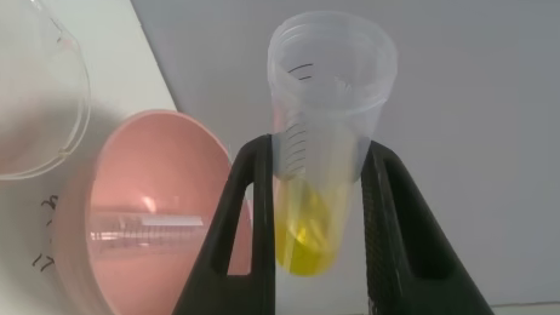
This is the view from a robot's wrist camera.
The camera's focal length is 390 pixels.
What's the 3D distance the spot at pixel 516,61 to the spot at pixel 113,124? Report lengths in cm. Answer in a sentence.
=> A straight line from the spot at pixel 516,61 to the spot at pixel 113,124 would be 30.2 cm long.
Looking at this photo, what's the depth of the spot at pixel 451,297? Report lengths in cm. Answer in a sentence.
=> Along the camera's viewing axis, the spot at pixel 451,297 is 7.3 cm out.
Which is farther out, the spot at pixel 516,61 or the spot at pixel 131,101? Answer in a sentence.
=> Measured from the camera, the farther of the spot at pixel 516,61 and the spot at pixel 131,101 is the spot at pixel 131,101.
